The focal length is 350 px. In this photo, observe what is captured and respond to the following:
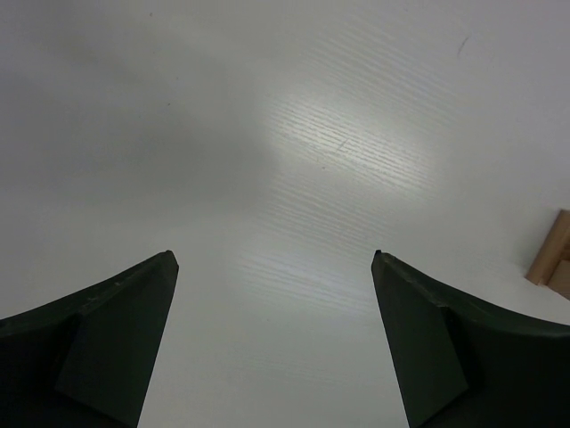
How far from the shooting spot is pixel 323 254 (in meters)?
0.293

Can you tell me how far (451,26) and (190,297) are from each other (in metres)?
0.284

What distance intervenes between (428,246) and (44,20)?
0.321m

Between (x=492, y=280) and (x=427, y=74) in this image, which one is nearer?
(x=427, y=74)

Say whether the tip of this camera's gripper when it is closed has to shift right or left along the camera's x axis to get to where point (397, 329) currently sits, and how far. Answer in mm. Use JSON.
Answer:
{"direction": "right", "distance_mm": 43}

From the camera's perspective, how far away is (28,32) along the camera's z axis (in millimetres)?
204

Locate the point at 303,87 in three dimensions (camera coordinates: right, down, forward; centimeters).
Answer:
(1.0, -8.8, 24.2)

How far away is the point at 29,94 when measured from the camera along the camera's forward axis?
0.705 feet

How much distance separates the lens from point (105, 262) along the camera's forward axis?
26.3 cm

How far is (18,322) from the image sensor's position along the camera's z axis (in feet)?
0.249

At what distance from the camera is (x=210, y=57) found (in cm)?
22.5

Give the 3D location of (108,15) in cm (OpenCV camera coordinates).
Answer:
(-10.8, -11.9, 20.7)

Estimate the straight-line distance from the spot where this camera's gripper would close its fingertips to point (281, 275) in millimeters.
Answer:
148

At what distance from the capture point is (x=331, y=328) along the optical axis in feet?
1.061

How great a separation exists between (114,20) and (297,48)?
11.4 centimetres

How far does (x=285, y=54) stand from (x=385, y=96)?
7.9 centimetres

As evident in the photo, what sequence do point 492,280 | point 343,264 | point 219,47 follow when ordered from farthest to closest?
point 492,280 → point 343,264 → point 219,47

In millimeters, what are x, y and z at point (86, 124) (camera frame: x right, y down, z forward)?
(-132, -59, 226)

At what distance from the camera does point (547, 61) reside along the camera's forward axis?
0.266 m

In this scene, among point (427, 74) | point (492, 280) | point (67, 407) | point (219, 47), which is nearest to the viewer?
point (67, 407)

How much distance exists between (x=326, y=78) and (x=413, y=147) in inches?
3.47

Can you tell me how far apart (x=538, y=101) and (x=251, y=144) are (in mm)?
232

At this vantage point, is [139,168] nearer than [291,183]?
Yes

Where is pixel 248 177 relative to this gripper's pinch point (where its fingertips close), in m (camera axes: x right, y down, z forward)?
(-0.023, -0.045, 0.109)

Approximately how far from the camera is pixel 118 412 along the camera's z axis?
0.097 metres

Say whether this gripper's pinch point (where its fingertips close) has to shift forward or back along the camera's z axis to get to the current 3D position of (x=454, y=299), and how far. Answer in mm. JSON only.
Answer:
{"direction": "back", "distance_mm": 61}

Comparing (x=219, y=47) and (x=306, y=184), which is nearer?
(x=219, y=47)
